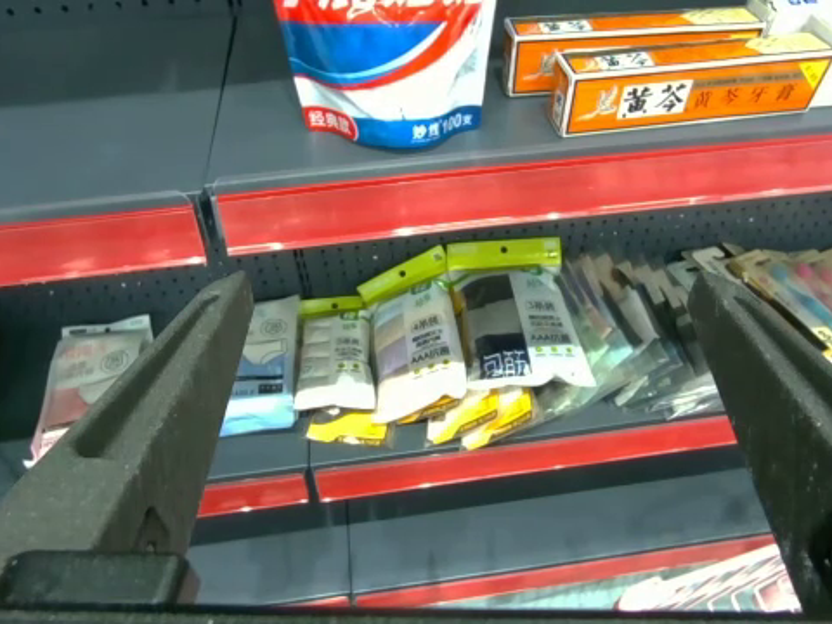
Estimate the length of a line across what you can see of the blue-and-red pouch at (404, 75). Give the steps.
Actual size ≈ 12.3 cm
Endpoints: (293, 75), (484, 75)
Size in pixels = 484 - 293 = 191 px
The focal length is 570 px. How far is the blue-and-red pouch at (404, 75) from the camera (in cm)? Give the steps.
Distance from the camera = focal length × actual size / size in pixels = 570 × 12.3 / 191 = 36.7 cm
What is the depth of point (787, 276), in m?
0.793
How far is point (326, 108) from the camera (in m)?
0.376
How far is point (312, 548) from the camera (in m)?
0.961
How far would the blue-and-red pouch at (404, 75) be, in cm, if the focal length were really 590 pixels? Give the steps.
Distance from the camera = focal length × actual size / size in pixels = 590 × 12.3 / 191 = 38.0 cm
